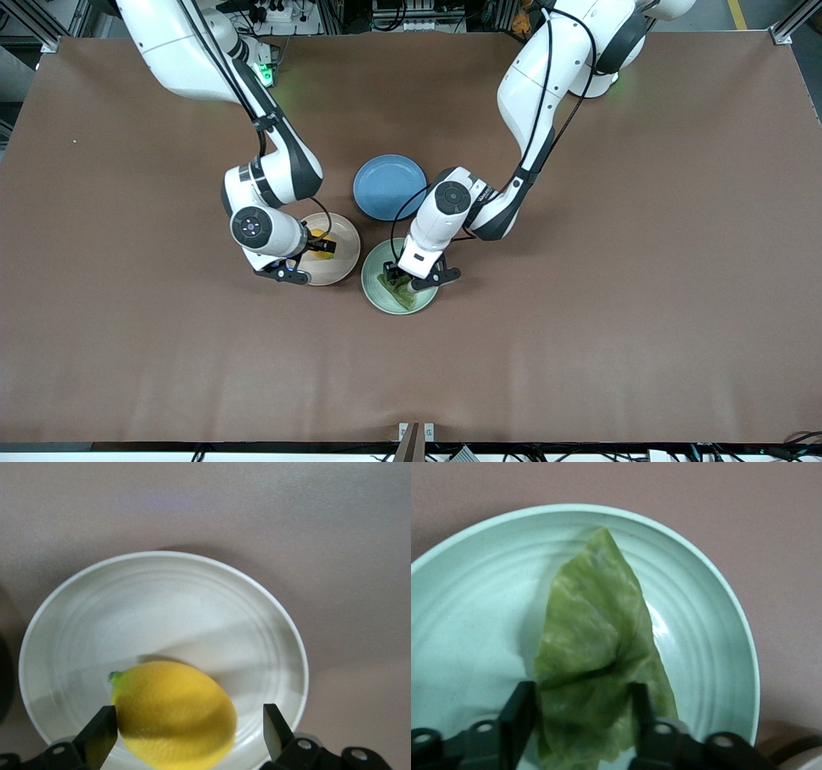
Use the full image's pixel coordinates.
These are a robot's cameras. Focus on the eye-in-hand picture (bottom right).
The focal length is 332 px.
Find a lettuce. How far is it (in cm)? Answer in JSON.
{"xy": [599, 658], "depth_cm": 14.8}
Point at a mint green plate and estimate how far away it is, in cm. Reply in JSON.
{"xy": [439, 634], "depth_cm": 13.8}
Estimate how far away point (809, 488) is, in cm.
22.8
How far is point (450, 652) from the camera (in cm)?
14.2
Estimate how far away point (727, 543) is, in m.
0.20
